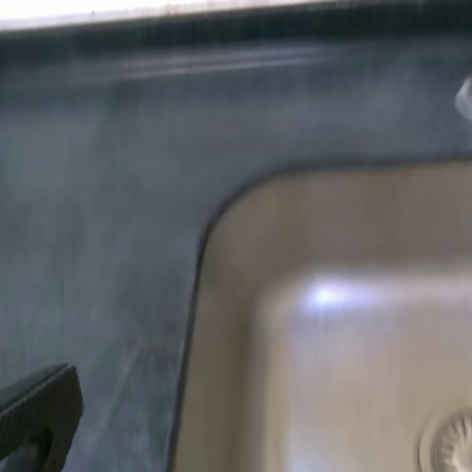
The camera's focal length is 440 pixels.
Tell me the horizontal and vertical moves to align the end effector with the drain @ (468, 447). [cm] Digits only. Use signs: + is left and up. -14.8, -25.2
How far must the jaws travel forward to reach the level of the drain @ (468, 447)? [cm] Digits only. 17.8
